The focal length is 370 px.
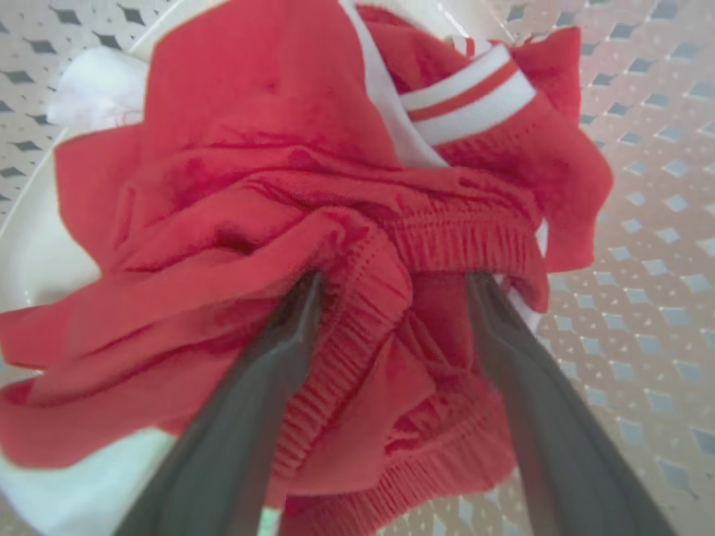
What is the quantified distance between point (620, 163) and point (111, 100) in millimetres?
204

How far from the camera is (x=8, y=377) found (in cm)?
15.9

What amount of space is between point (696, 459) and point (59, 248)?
25.3 cm

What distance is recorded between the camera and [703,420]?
0.097 meters

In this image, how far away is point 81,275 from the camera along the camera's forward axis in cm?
18.0

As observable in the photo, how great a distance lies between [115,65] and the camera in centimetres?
13.6

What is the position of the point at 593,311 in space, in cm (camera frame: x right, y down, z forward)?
(10.1, 1.9, 14.8)

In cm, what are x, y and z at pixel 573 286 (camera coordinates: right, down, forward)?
(10.0, 0.9, 16.0)

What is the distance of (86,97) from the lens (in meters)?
0.140

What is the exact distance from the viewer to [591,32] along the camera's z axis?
0.418 ft

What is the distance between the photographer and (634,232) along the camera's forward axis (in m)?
0.142

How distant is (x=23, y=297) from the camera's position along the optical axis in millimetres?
174
